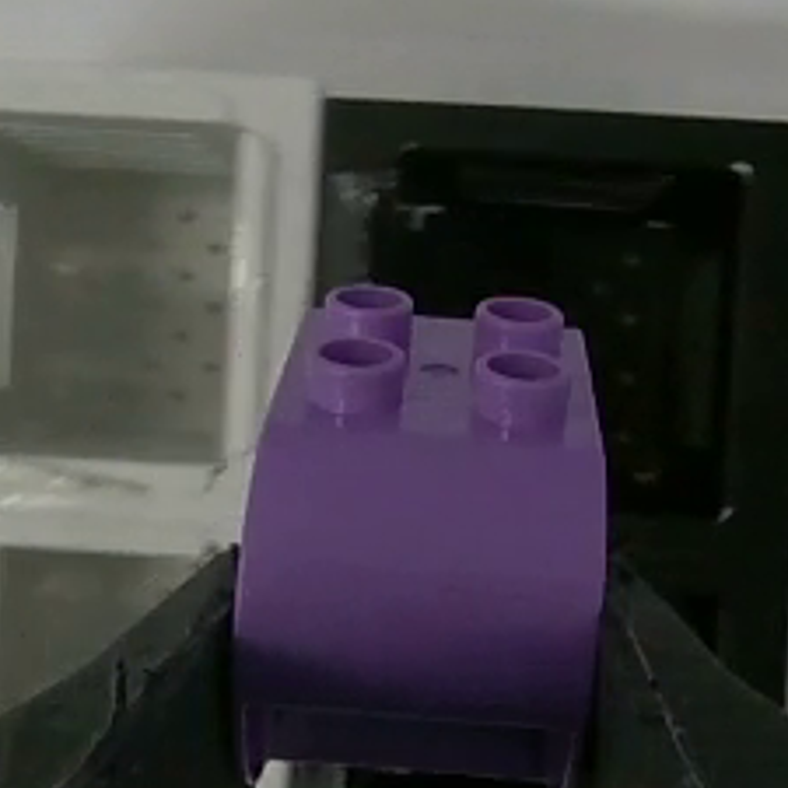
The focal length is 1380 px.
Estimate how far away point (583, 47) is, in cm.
42.1
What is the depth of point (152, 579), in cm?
40.4
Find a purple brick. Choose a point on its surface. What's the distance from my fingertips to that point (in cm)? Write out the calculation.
Where the fingertips would meet: at (416, 577), depth ≈ 14.9 cm
Purple brick: at (425, 527), depth ≈ 13.1 cm
Forward = object depth - fingertip depth = 13.1 - 14.9 = -1.8 cm
Right of the fingertips ≈ 0.2 cm
Down from the fingertips ≈ -0.7 cm
Straight-line distance = √(forward² + right² + down²) = √((-1.8)² + 0.2² + (-0.7)²) = 1.9 cm
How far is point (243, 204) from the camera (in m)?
0.293
